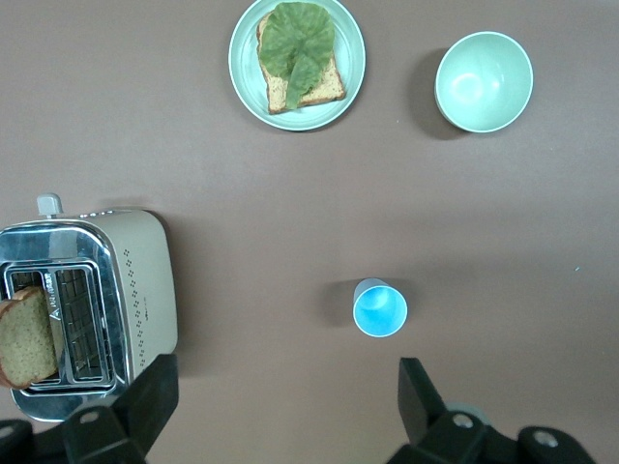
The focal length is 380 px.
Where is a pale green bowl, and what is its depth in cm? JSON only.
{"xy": [485, 74], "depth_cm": 55.2}
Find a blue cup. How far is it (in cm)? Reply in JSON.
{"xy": [379, 306], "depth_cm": 60.4}
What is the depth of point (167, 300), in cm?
56.8
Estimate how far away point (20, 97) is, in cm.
57.2
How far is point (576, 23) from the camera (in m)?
0.556
